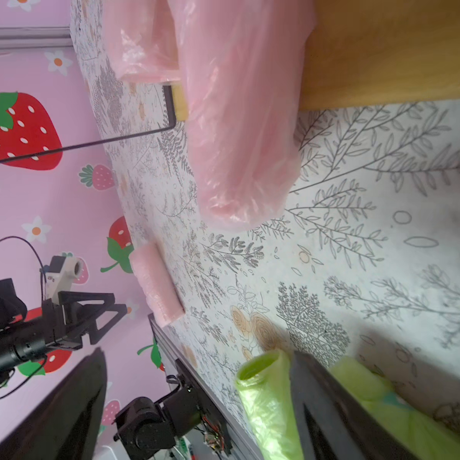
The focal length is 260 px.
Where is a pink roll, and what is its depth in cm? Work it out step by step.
Pixel: (147, 264)
Endpoints: (139, 247), (172, 321)
Span in the image = sqrt((172 - 139)**2 + (321 - 247)**2) = 81 px
True span ~ 13.1 cm
Depth = focal length * true span / span in the image = 260 * 13.1 / 81 = 42.0 cm
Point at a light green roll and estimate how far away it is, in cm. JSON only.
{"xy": [262, 377], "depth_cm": 18.9}
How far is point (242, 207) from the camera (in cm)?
12.2
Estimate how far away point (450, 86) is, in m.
0.084
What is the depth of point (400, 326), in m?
0.123
